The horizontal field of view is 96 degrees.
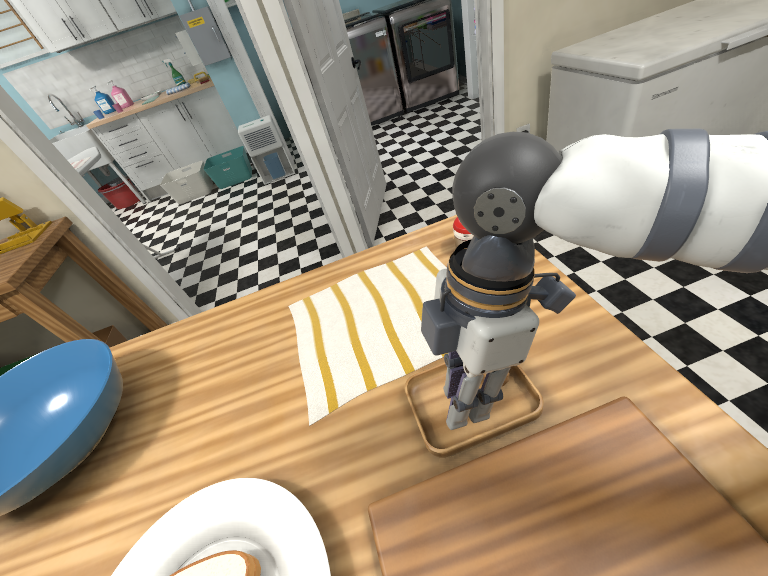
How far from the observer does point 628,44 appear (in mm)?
1437

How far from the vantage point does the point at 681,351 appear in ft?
4.345

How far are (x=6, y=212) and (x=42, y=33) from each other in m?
3.140

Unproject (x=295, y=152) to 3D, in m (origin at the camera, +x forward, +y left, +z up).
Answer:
(4.112, 1.059, 1.621)

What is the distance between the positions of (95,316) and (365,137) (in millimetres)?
1984

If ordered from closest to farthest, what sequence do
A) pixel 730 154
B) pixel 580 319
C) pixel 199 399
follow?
pixel 730 154
pixel 580 319
pixel 199 399

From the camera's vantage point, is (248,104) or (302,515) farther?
(248,104)

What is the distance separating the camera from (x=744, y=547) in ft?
0.932

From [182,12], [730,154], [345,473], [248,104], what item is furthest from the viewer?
[248,104]

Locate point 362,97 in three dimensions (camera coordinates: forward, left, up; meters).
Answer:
(2.412, 0.151, 1.337)

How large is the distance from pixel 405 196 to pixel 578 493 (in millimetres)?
2544

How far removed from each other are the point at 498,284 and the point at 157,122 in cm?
456.7

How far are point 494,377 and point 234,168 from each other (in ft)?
13.283

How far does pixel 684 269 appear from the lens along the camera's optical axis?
1.589 metres

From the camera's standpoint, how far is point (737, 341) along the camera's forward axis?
1.301 m

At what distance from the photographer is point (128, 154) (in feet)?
12.290

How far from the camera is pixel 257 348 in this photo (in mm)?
611

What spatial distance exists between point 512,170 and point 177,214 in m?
4.143

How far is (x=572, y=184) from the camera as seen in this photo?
0.178m

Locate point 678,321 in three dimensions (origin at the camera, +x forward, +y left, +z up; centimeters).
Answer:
(141.5, -121.2, -13.8)

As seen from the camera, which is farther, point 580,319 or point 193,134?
point 193,134

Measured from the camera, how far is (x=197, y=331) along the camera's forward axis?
68.6 cm

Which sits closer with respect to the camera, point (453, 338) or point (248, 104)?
point (453, 338)
